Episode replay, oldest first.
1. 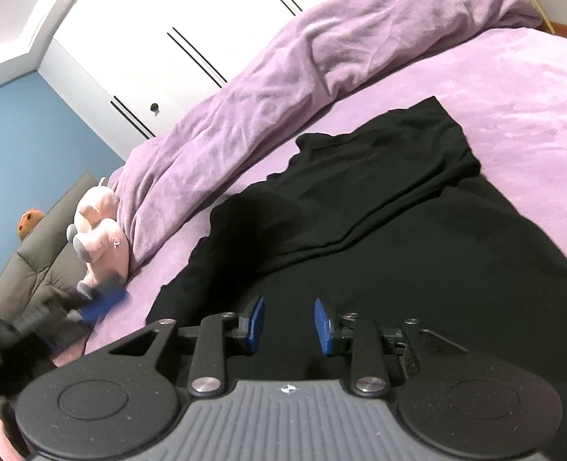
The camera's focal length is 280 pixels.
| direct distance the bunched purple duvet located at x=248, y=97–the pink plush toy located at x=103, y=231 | 591mm |
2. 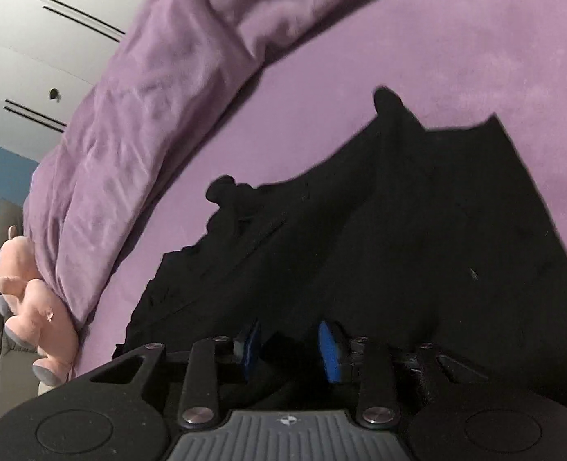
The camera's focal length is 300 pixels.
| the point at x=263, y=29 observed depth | 290mm |
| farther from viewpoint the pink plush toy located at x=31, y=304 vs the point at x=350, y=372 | The pink plush toy located at x=31, y=304 |
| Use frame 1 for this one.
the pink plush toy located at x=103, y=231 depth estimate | 736mm |
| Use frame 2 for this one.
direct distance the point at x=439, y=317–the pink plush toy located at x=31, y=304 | 840mm |
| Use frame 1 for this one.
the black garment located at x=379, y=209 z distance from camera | 237mm |
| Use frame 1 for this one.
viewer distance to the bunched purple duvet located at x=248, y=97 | 582mm |
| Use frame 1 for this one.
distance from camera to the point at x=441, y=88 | 295mm |
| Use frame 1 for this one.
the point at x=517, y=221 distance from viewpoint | 124mm |
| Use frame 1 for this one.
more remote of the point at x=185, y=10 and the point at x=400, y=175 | The point at x=185, y=10 |
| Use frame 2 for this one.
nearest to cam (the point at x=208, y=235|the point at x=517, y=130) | The point at x=517, y=130 |
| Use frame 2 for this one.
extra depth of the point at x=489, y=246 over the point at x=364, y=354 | 28mm |
